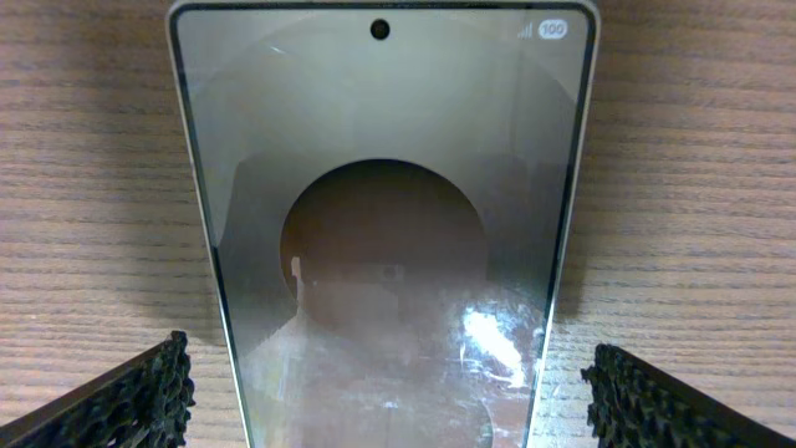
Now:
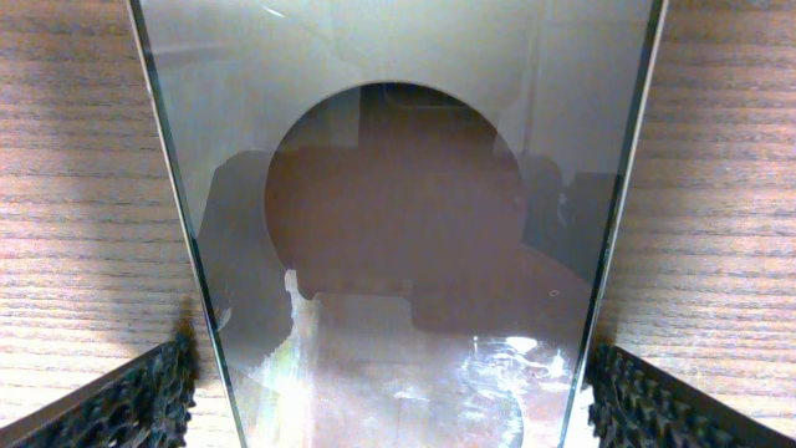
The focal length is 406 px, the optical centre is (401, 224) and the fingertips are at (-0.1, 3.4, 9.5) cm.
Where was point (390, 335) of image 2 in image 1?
[380, 352]
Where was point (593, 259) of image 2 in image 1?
[545, 290]
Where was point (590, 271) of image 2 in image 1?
[541, 301]
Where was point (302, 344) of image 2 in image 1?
[302, 362]
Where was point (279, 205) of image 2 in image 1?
[291, 251]
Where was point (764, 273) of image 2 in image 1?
[683, 300]
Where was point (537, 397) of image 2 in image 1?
[503, 405]
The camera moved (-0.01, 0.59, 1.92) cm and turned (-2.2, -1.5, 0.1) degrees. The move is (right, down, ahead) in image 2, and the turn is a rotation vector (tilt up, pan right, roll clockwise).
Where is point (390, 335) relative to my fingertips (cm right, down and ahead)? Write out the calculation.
Same point in image 1: (380, 352)
Lens distortion: small
With the camera's turn undone = (380, 352) rotated by (2.2, 1.5, -0.1) degrees = (391, 335)
Disparity in x = 391 − 390 = 1 px, too small to triangulate
Depth by eye ≈ 9.0 cm
Right of the camera = (x − centre x) × depth ÷ focal length = (390 − 401) × 9.0 ÷ 406 = -0.2 cm
Down from the camera = (y − centre y) × depth ÷ focal length = (335 − 224) × 9.0 ÷ 406 = 2.5 cm
Offset = (right, down, depth) − fingertips = (-0.2, 2.5, 9.0) − (-0.1, 3.4, 9.5) = (-0.1, -0.9, -0.5) cm
Would closing now pinch that exact spot? maybe
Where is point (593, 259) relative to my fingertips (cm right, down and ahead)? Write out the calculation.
Same point in image 1: (545, 290)
Lens distortion: small
With the camera's turn undone = (545, 290) rotated by (2.2, 1.5, -0.1) degrees = (556, 274)
Disparity in x = 556 − 593 = -37 px
Pixels from centre = 556 − 401 = 155 px
Depth = (focal length × move right − pixels from centre × move ahead) ÷ disparity = (406 × (-0.01) − 155 × 1.92) ÷ (-37) = (-4.06 − 297.6) ÷ (-37) = -301.66 ÷ (-37) = 8.2 cm
Right of the camera = (x − centre x) × depth ÷ focal length = (593 − 401) × 8.2 ÷ 406 = 3.9 cm
Down from the camera = (y − centre y) × depth ÷ focal length = (259 − 224) × 8.2 ÷ 406 = 0.7 cm
Offset = (right, down, depth) − fingertips = (3.9, 0.7, 8.2) − (-0.1, 3.4, 9.5) = (4.0, -2.7, -1.3) cm
Would closing now pinch that exact spot? no
